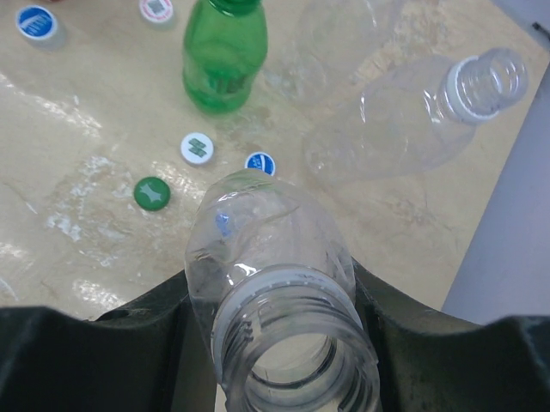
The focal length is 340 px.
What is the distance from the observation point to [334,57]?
0.357 meters

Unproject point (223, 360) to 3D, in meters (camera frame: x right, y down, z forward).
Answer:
(-0.014, 0.036, 0.082)

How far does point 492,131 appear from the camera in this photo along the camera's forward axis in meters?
0.408

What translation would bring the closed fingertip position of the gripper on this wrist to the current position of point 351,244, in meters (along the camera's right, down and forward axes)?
(0.073, 0.016, 0.201)

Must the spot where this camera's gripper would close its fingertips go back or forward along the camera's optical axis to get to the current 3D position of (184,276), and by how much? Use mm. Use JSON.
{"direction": "back", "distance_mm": 46}

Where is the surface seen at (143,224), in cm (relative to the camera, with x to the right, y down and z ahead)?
(-12.3, 1.2, 29.9)

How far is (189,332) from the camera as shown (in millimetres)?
82

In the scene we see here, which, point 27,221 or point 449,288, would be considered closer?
point 27,221

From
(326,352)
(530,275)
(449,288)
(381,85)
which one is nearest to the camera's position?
(326,352)

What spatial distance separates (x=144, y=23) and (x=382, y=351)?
0.345 meters

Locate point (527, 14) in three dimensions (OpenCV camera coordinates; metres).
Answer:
(0.327, -0.263, 0.446)

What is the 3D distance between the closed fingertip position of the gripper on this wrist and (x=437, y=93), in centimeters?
11.3

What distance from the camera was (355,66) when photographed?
1.189 ft

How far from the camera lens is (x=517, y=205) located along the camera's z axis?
15.53 inches

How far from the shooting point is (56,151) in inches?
11.18

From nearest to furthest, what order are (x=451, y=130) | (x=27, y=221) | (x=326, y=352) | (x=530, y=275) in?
(x=326, y=352) → (x=451, y=130) → (x=27, y=221) → (x=530, y=275)

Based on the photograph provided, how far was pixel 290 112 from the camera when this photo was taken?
13.39 inches

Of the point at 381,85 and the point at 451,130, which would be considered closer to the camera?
the point at 451,130

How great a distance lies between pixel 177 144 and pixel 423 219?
0.888ft

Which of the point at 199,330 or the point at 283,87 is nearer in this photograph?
the point at 199,330

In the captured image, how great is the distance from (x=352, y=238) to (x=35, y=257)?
0.287 meters

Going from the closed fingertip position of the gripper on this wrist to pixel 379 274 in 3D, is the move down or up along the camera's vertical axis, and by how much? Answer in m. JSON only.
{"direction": "down", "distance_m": 0.049}

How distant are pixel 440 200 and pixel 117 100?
0.348 m

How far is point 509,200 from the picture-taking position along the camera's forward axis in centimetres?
40.8

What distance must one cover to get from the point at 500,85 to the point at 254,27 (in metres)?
0.137

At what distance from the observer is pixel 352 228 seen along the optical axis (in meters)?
0.352

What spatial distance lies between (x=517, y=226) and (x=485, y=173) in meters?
0.070
